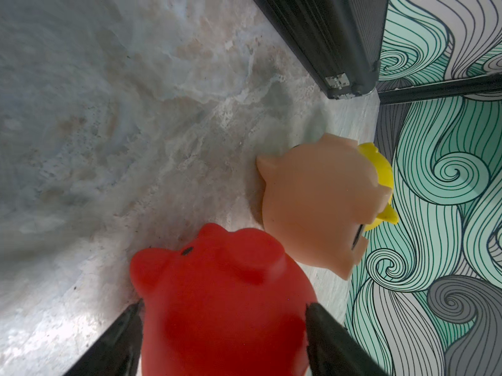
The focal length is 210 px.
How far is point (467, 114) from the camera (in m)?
0.574
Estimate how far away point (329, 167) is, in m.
0.177
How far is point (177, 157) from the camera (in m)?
0.159
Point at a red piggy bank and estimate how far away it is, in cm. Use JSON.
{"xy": [226, 293], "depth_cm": 9.6}
